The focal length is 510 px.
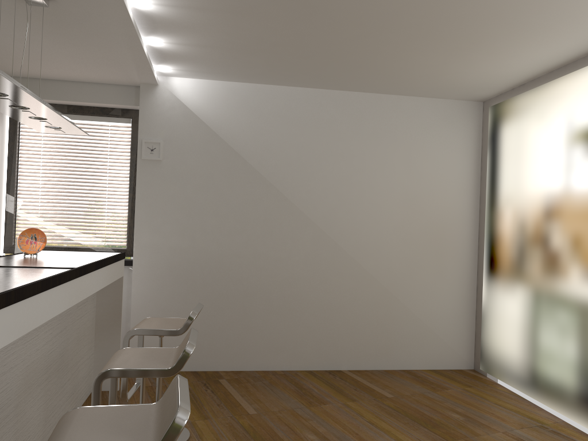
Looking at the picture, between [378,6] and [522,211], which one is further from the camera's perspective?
[522,211]

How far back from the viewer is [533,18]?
316 cm

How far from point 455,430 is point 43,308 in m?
2.86

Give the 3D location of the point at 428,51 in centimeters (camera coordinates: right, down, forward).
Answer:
(101, -127, 383)

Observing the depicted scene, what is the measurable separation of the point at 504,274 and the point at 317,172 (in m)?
1.99

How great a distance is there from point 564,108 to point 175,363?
11.4ft

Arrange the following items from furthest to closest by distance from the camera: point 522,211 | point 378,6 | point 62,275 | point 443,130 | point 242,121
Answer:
point 443,130
point 242,121
point 522,211
point 378,6
point 62,275

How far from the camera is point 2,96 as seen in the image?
250 cm

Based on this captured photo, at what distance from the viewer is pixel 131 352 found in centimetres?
256

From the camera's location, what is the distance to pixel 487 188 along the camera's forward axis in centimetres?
507

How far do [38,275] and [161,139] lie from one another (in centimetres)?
258

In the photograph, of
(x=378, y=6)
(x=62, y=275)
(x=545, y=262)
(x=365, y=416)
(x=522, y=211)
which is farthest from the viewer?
(x=522, y=211)

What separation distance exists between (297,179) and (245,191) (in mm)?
515

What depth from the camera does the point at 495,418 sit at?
12.7 feet

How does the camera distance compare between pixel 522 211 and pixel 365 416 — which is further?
pixel 522 211

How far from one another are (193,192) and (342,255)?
1568mm

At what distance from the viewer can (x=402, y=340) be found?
5107 millimetres

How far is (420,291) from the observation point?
5141 millimetres

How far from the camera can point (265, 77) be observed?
184 inches

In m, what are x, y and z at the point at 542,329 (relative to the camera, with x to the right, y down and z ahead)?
(2.02, 0.89, 4.14)

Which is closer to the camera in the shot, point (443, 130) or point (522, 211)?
point (522, 211)

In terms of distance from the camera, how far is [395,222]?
510 centimetres

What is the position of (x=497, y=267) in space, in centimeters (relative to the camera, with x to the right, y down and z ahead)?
(193, 45, 483)
